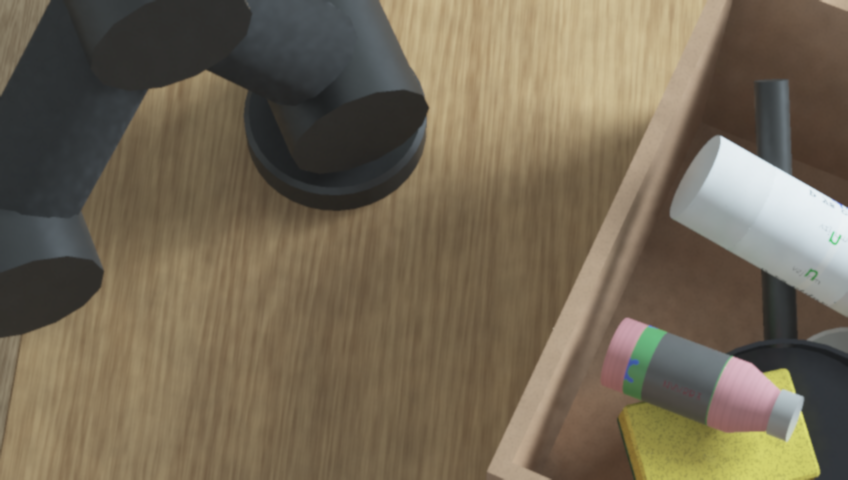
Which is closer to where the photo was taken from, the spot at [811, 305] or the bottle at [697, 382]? The bottle at [697, 382].
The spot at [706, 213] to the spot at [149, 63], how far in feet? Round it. Roughly 1 foot.
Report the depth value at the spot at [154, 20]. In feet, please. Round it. Roughly 4 feet.
